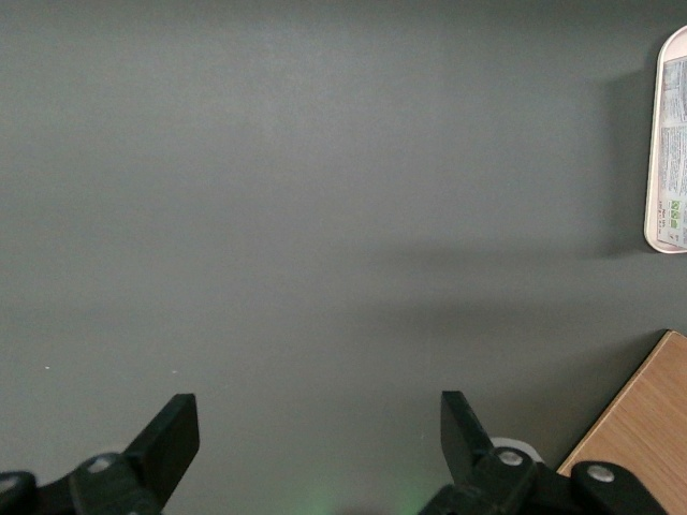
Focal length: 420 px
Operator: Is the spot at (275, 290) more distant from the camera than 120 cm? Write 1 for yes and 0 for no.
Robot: 0
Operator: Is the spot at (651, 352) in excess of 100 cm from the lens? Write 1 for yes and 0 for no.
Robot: 0
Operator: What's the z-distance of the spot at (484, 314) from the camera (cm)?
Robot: 57.1 cm
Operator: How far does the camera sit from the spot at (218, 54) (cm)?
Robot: 50.5 cm
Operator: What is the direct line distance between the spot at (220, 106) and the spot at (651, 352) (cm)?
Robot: 66.2 cm
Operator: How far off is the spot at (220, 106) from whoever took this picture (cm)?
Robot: 52.1 cm
